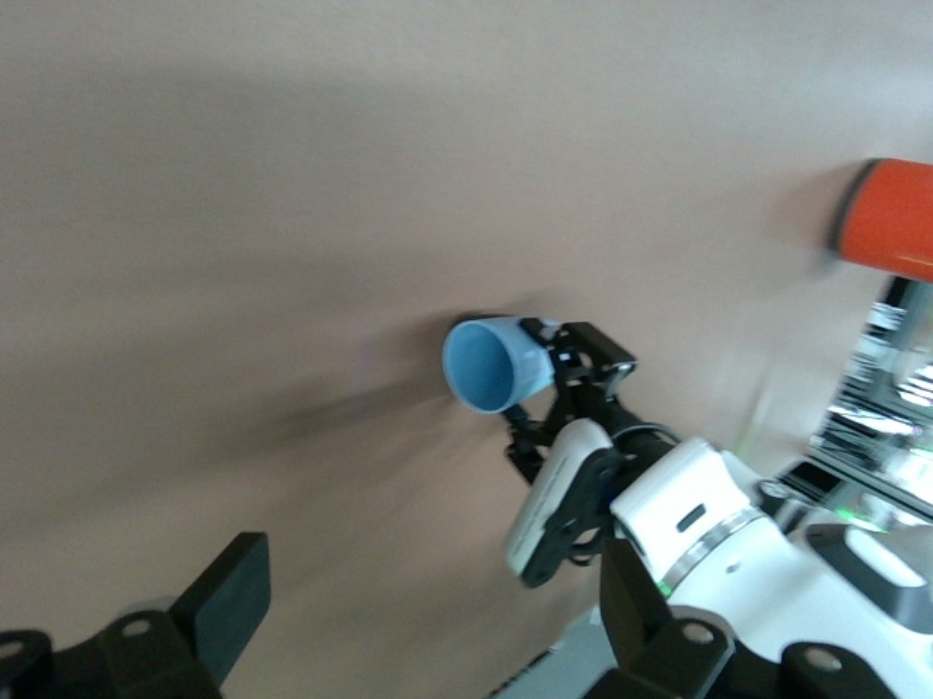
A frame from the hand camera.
**Question:** Using the camera on my hand, how far up or down is the cup from where I point? Roughly is fine. Use a full sentence.
**Answer:** In the wrist camera image, the vertical offset of the cup from the gripper's pointing line is 1 inch up.

**Question:** Tell me if the cup is further right than the fingers. Return a boolean.
**Answer:** True

**Question:** depth from camera for the cup
Roughly is fine. Use a full sentence.
**Answer:** The distance from the camera to the cup is 19 inches.

